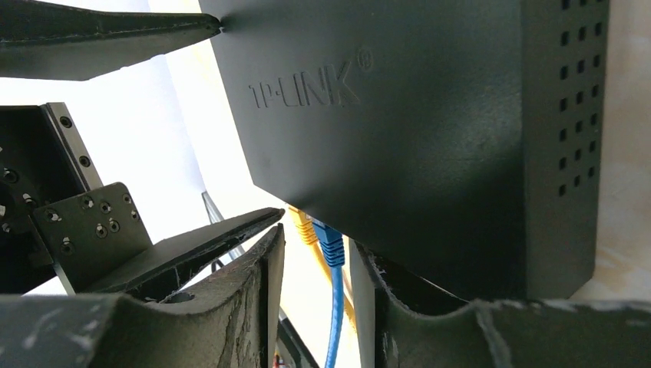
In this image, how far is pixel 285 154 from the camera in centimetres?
13.3

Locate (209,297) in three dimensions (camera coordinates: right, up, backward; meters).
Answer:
(-0.025, -0.024, -0.072)

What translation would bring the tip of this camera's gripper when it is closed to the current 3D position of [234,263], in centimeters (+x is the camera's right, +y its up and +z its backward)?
(-2.3, -0.2, 5.0)

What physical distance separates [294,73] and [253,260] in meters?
0.06

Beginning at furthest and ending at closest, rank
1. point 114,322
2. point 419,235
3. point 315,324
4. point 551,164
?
point 315,324, point 419,235, point 551,164, point 114,322

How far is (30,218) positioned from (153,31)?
0.09 metres

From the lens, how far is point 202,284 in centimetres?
8.2

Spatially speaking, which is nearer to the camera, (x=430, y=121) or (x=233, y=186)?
(x=430, y=121)

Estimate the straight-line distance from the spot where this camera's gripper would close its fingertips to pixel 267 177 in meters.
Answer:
0.04

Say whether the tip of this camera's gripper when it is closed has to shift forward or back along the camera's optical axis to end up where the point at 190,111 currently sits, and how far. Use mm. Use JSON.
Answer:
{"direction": "forward", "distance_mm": 309}

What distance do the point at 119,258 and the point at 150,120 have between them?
0.47m

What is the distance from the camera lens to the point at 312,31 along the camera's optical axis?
0.283 feet

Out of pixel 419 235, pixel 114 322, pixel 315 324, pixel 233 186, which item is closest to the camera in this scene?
pixel 114 322

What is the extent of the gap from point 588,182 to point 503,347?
0.05 meters

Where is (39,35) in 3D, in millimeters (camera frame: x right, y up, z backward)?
(-94, 50, -108)

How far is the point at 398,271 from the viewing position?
92 millimetres

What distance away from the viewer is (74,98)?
493 millimetres

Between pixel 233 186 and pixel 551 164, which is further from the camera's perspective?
pixel 233 186

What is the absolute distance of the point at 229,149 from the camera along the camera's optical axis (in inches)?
12.94

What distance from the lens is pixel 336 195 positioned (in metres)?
0.11

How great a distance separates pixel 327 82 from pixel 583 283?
74mm

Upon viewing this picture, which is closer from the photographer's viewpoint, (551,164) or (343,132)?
(551,164)

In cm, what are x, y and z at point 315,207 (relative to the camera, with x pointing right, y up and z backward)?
(-0.4, -0.8, -12.5)

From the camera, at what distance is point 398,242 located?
0.09 m

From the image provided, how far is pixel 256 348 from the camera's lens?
82mm

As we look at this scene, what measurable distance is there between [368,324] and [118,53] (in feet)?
0.46

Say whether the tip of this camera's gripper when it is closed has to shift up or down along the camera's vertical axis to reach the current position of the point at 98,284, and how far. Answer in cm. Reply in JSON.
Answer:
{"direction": "down", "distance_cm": 2.1}
